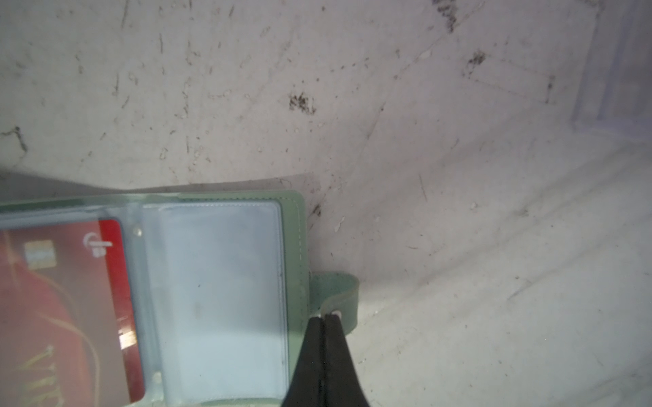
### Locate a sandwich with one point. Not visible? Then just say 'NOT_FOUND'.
NOT_FOUND

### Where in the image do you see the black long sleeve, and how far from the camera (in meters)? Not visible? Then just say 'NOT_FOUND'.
NOT_FOUND

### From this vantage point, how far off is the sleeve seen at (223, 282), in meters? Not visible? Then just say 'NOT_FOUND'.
The camera is 0.115m from the sleeve seen at (223, 282).

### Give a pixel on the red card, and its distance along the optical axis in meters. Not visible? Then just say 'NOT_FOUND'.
(109, 282), 0.109m

